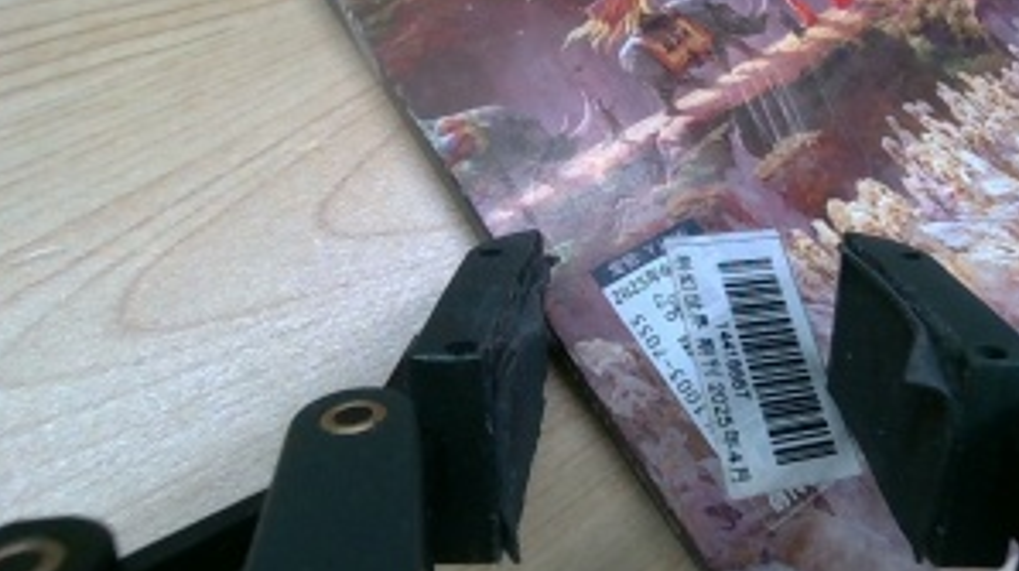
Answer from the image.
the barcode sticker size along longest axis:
35 millimetres
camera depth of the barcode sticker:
98 millimetres
